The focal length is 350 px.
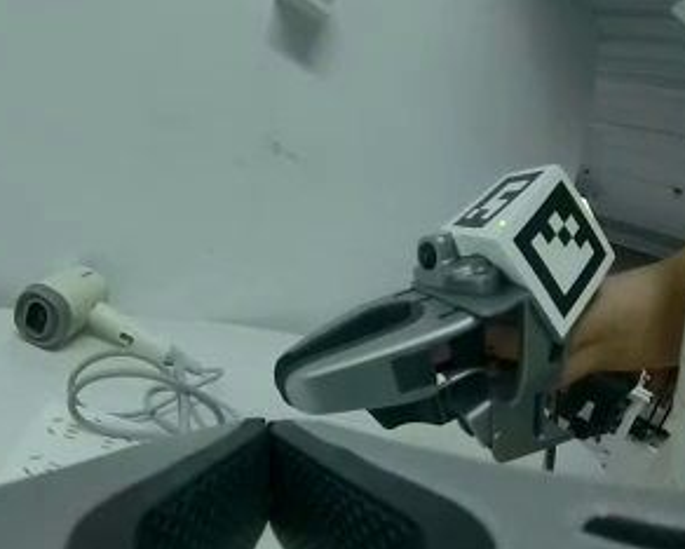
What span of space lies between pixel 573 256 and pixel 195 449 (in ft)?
0.65

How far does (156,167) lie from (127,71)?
136 mm

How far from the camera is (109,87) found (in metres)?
0.35

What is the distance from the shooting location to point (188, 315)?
1.768 ft

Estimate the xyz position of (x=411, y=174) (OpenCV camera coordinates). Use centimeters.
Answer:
(16.7, -23.3, 82.6)

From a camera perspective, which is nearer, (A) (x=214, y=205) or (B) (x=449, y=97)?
(A) (x=214, y=205)

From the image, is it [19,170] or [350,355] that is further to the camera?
[19,170]

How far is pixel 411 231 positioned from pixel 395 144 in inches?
9.08

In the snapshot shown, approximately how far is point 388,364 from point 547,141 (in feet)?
5.53

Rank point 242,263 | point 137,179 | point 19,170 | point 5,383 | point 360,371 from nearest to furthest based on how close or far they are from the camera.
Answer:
point 360,371
point 5,383
point 19,170
point 137,179
point 242,263

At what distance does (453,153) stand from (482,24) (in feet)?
1.30

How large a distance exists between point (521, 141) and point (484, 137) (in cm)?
33.5

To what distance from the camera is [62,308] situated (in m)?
0.30

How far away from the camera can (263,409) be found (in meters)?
0.41

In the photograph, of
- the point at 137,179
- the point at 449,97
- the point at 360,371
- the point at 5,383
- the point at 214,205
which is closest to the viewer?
the point at 360,371

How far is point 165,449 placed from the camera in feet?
0.27

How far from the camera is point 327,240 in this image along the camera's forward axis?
0.70 m

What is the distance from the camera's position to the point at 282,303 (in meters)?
0.67

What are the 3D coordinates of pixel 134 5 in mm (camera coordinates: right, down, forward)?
(-251, -349, 331)

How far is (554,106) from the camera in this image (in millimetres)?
1433

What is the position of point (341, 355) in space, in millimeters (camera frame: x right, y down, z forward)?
(0, 41, 178)

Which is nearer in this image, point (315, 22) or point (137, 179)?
point (137, 179)

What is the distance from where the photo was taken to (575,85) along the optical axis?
5.285 ft
